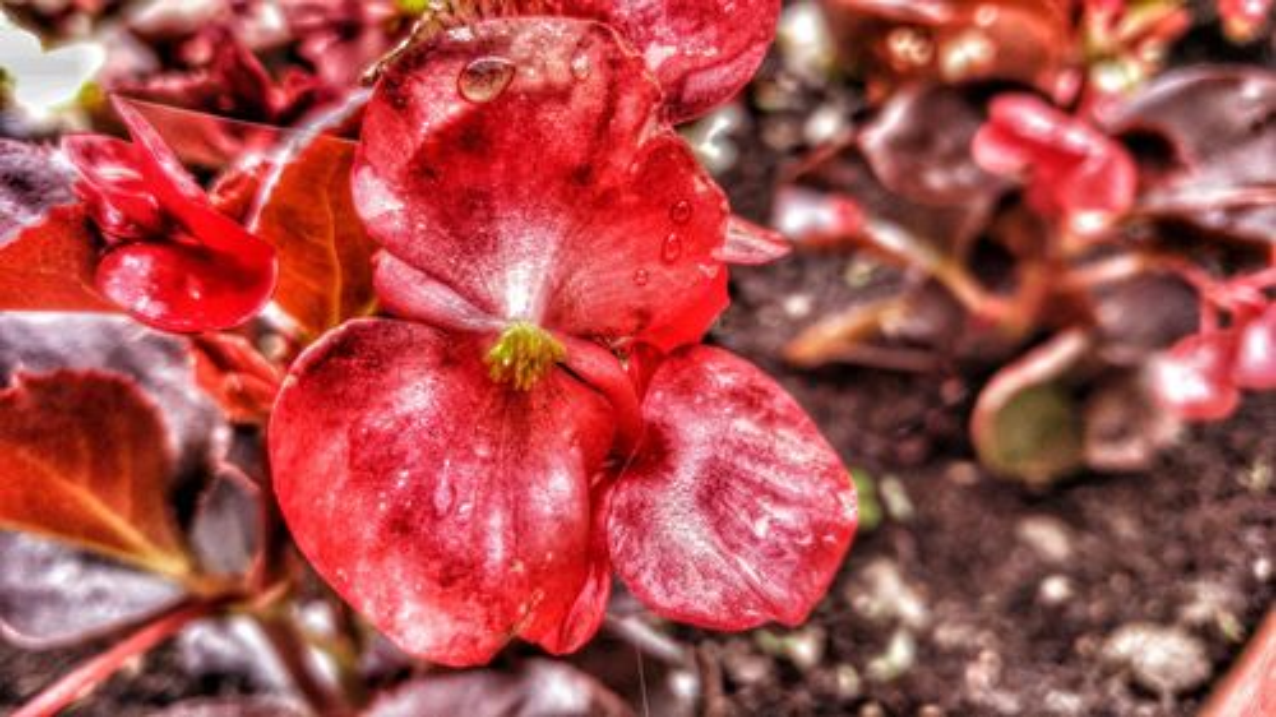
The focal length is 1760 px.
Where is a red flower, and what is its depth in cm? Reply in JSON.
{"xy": [537, 371], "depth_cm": 9.3}
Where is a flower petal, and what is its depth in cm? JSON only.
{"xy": [539, 179], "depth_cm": 9.0}
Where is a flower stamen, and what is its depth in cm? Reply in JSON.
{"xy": [524, 355], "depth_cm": 9.2}
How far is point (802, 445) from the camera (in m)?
0.106
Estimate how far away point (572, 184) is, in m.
0.090
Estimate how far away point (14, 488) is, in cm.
12.2
